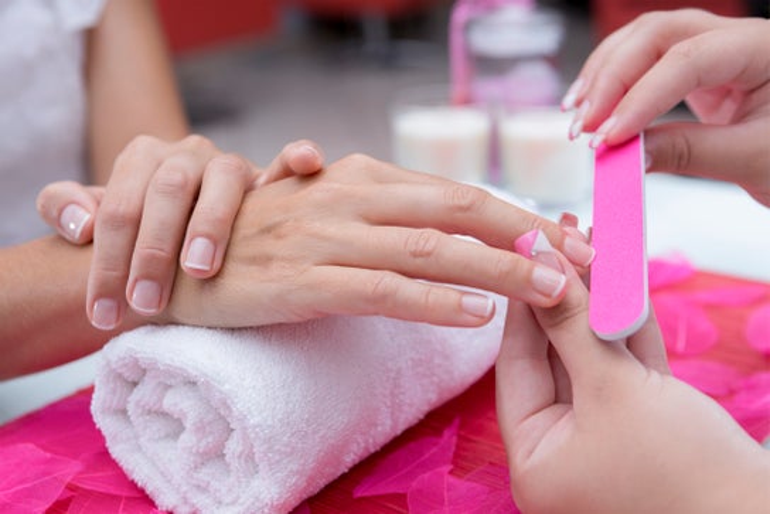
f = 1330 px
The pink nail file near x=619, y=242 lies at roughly 55.2 cm from the camera.
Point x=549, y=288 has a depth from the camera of 53.1 cm.
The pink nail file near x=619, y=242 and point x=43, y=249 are 28.4 cm apart.
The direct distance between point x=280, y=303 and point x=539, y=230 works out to 11.3 cm.
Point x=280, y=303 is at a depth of 56.1 cm.
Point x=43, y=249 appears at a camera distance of 65.4 cm.
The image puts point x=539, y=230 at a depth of 56.0 cm.
